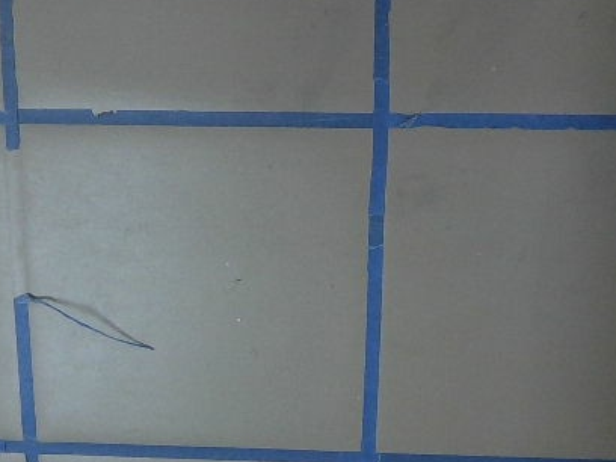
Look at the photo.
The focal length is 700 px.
> depth from camera for point [195, 150]
Roughly is fine.
Depth: 468mm.
> What's the depth of point [526, 411] in this frame? Roughly is fine.
Close to 495mm.
> please estimate depth for point [290, 204]
Roughly is fine.
Point [290, 204] sits about 473mm away.
> Where along the depth axis is point [323, 418], counting from the camera? Roughly is fine.
Close to 502mm.
> What's the distance to point [109, 423] from the camera position? Roughly is fine.
I'd say 508mm.
> Estimate the distance between the camera and point [95, 264]. Roughly is fine.
It's about 486mm away.
